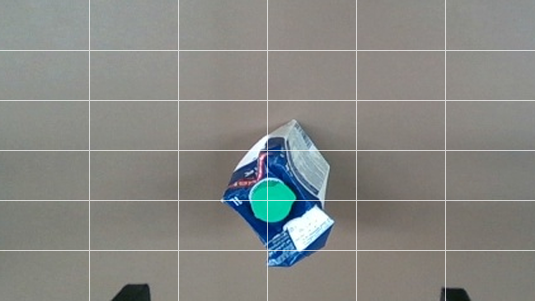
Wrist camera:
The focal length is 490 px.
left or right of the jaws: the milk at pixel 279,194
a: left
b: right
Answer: a
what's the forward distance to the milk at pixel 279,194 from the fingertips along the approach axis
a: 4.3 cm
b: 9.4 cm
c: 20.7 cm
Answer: c
